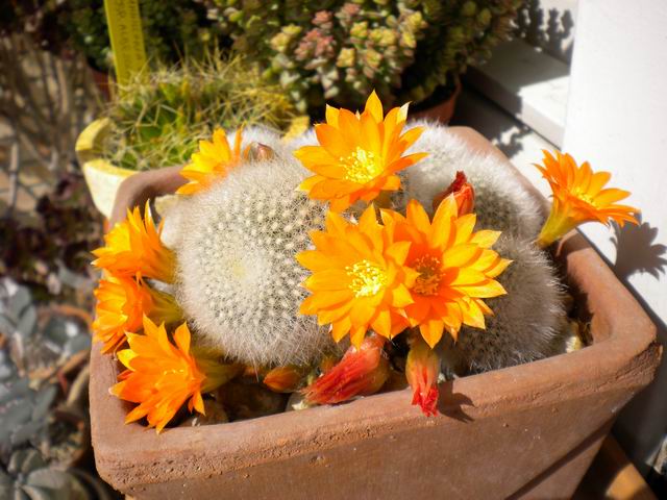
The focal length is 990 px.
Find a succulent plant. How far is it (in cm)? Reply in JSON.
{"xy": [249, 260], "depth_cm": 28.2}
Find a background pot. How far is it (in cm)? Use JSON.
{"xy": [99, 166], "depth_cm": 43.0}
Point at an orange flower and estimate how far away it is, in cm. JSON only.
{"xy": [447, 268], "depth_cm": 27.2}
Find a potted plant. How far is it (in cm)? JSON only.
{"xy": [378, 426], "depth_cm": 27.3}
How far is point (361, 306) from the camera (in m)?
0.265
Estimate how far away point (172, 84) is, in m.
0.445
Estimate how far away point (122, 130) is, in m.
0.445
